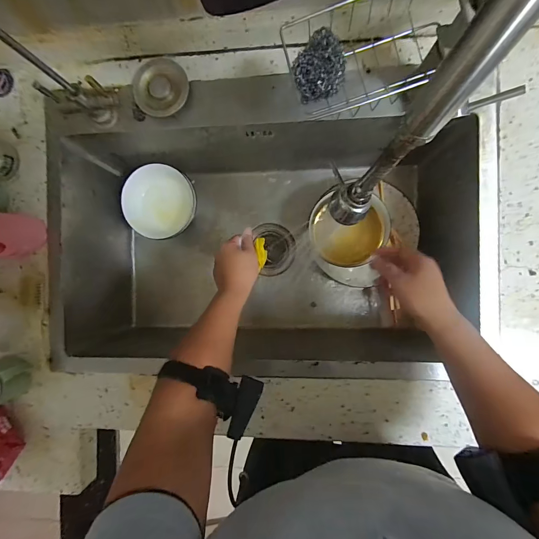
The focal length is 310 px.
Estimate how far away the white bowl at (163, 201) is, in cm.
59.8
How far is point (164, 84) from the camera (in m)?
0.459
